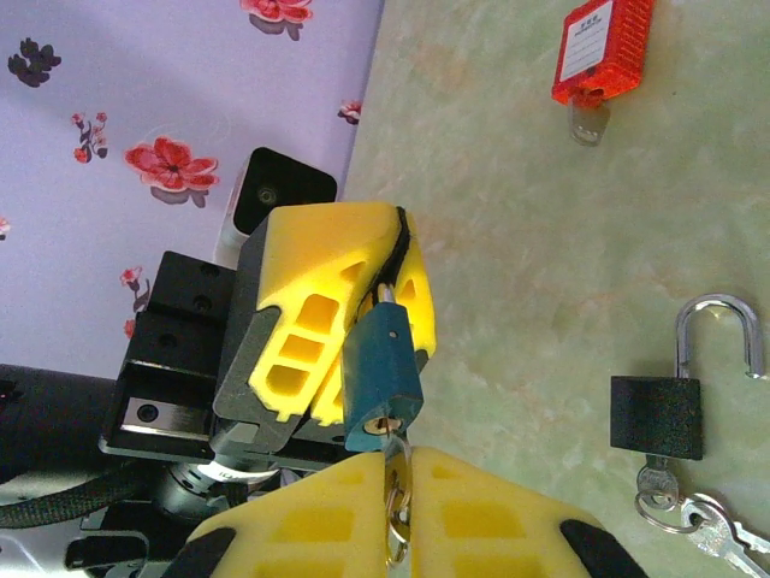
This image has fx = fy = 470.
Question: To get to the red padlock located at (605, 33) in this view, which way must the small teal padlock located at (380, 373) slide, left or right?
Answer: right

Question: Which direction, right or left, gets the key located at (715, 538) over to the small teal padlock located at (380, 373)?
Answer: left

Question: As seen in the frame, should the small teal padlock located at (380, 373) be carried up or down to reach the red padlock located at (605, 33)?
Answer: up

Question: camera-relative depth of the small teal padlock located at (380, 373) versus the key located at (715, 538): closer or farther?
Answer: closer

